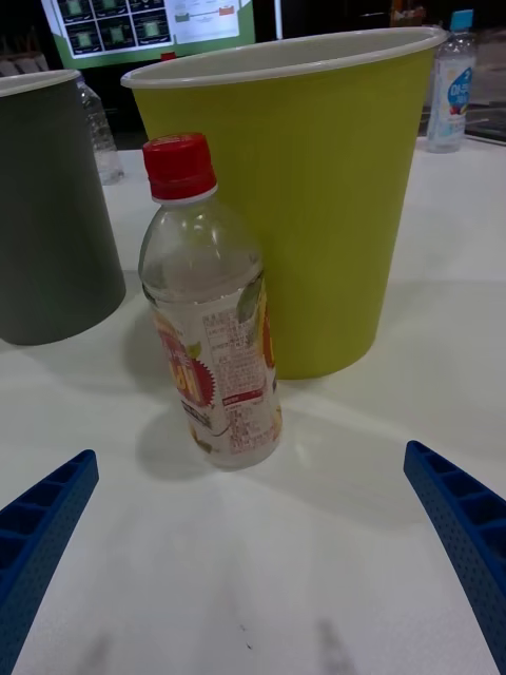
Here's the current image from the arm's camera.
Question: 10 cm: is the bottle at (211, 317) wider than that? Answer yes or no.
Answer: No

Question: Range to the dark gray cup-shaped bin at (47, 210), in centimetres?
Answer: About 36.8 cm

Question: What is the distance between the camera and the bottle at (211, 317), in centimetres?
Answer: About 21.2 cm

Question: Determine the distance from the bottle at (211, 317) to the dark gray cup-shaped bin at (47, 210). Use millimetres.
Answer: About 248 mm

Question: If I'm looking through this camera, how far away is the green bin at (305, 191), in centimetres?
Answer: About 23.8 cm

